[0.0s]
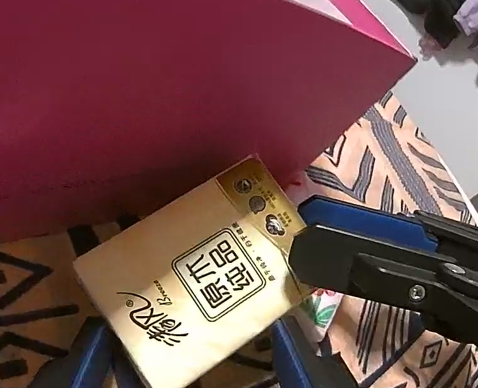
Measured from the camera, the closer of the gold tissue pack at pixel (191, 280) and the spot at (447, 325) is the spot at (447, 325).
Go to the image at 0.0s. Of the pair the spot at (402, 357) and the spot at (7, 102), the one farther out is the spot at (402, 357).
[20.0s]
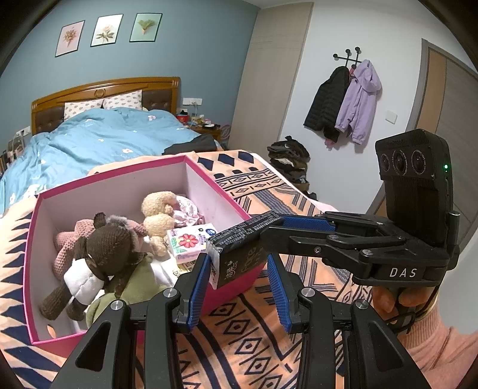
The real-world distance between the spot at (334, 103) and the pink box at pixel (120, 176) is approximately 150.5 cm.
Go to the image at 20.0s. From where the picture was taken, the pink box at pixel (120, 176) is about 25.6 cm away.
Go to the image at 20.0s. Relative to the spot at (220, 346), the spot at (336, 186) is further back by 125.8 cm.
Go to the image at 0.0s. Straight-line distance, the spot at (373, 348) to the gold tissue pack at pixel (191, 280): 13.1 cm.
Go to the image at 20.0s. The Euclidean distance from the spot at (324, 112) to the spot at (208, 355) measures 159.4 cm.
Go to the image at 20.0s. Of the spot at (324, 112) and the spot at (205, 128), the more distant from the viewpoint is the spot at (205, 128).
